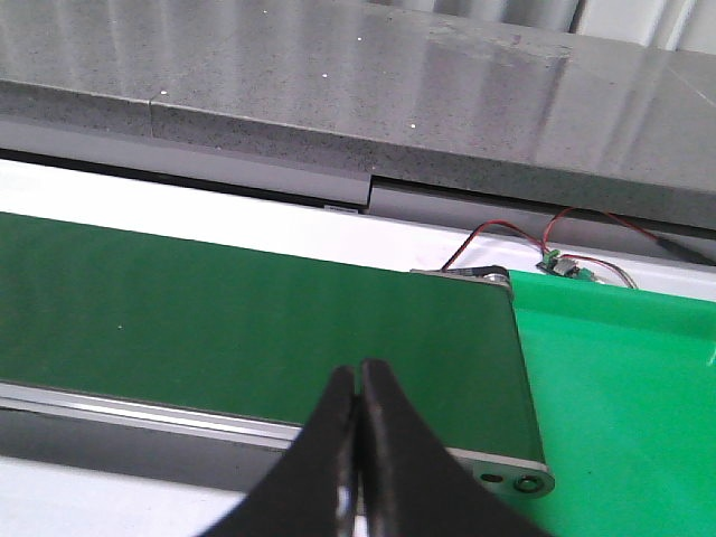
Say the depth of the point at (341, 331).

Around 36 centimetres

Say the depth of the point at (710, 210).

Around 54 centimetres

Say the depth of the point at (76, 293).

Around 36 centimetres

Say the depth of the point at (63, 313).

Around 34 centimetres

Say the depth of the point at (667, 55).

Around 100 centimetres

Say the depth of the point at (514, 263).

Around 56 centimetres

